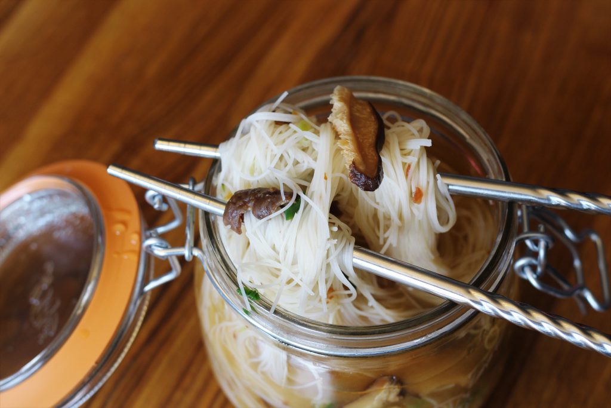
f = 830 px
Give the depth of the dried mushroom slice at (359, 137) relative to the camera. Measure in metres. Roughly is fine. Just the number.

0.25

Give the depth of the bundle of white noodles relative to the camera. Measure in metres. Roughly is fine. Just the number.

0.24

Give the depth of the jar rim relative to the camera. Measure in metres. Roughly is fine. Just the number.

0.23

Give the depth of the surface at (421, 100) relative to the camera. Measure in metres. Roughly is fine. Just the number.

0.29

Give the depth of the surface at (20, 252) relative to the camera. Measure in metres. Roughly is fine. Just the number.

0.34

Give the depth of the surface at (415, 233) relative to the camera. Measure in metres. Roughly is fine. Just the number.

0.27

What's the distance from my viewpoint to the surface at (333, 269) in metres? Roughly is fine. Just the number.

0.25

Measure how far the bundle of white noodles at (328, 237) and the surface at (333, 269) are from each other. Measure in metres. Roughly is fine. Just the number.

0.01

